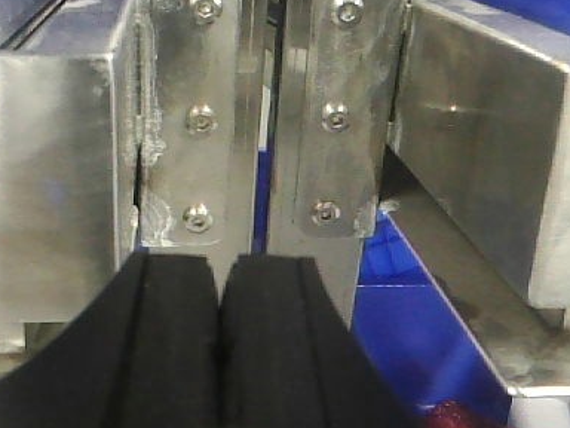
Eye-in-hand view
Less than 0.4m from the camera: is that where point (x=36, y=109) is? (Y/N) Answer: Y.
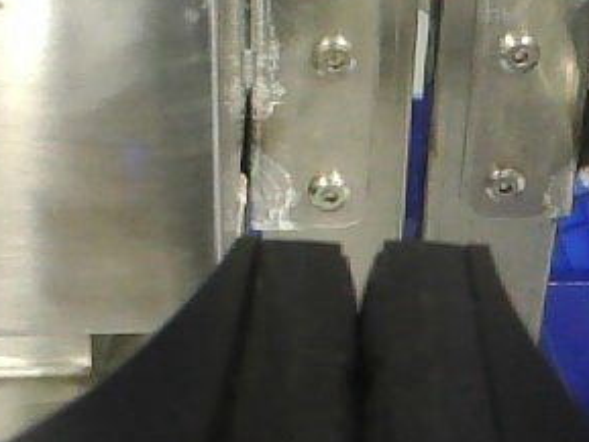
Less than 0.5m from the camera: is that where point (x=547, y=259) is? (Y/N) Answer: Y.
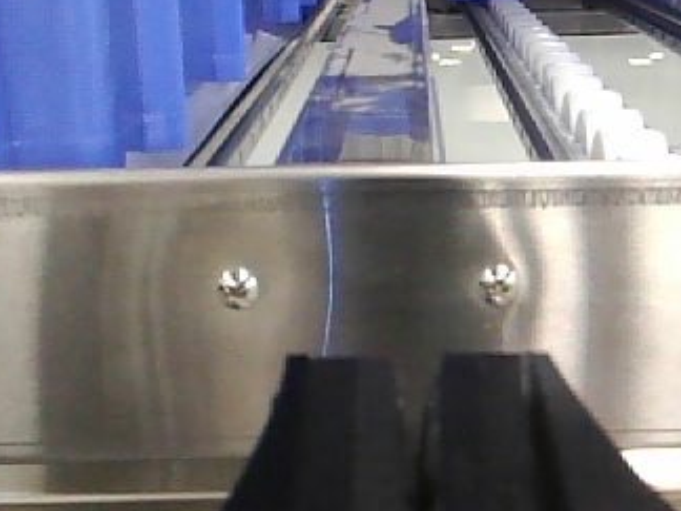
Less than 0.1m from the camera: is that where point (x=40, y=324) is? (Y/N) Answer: N.
